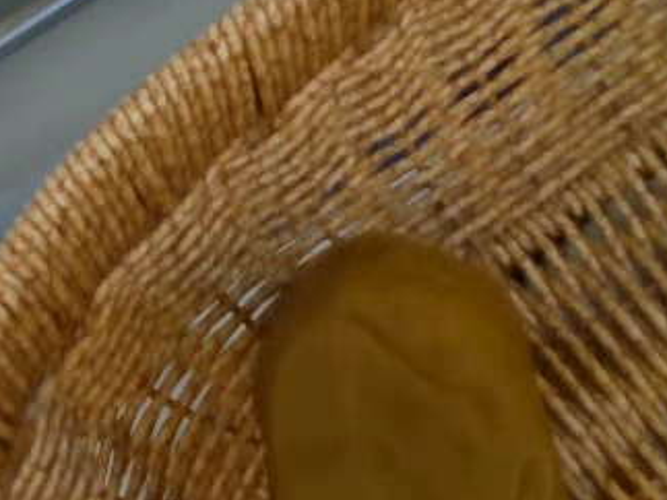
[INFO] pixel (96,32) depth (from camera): 42 cm
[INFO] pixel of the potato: (420,486)
